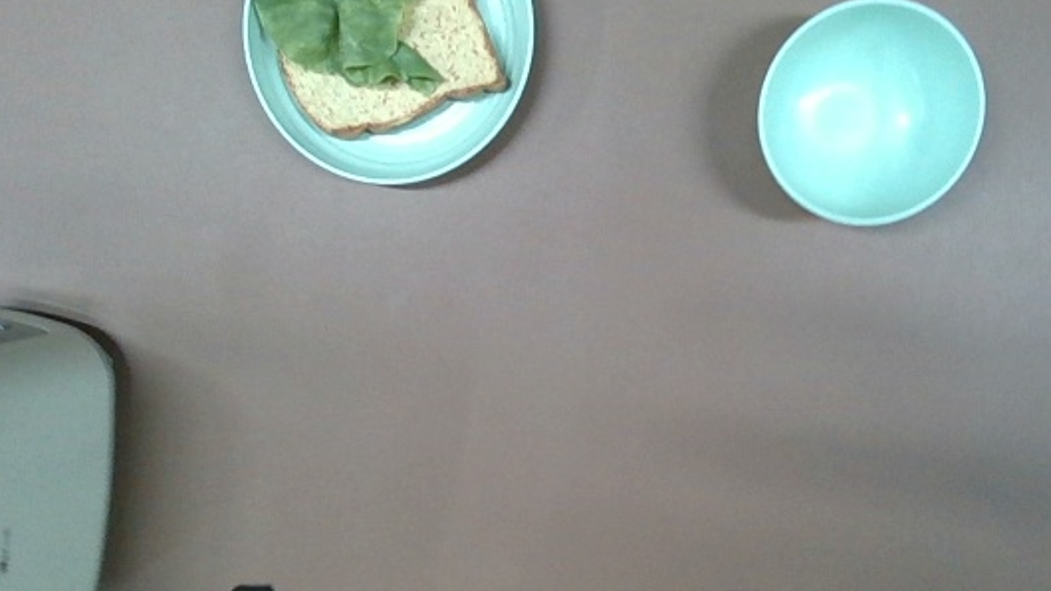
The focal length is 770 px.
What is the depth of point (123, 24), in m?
0.545
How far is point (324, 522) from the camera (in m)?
0.591
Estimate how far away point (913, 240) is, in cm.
52.9
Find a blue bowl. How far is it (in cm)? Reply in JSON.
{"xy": [873, 96], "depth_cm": 49.4}
